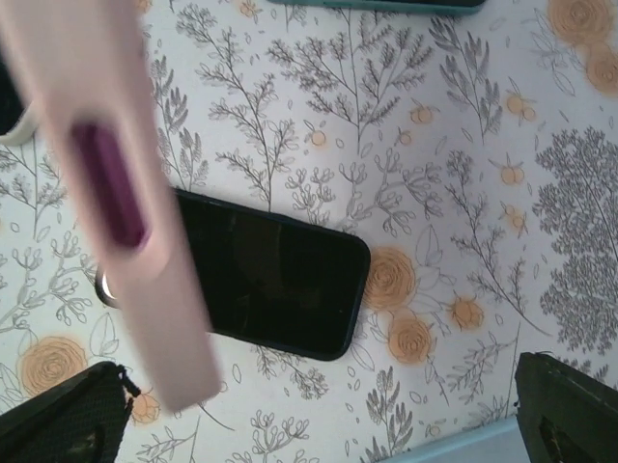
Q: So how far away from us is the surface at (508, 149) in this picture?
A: Approximately 10.3 in.
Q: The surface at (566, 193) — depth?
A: Approximately 10.3 in.
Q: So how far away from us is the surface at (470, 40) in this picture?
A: Approximately 10.6 in.
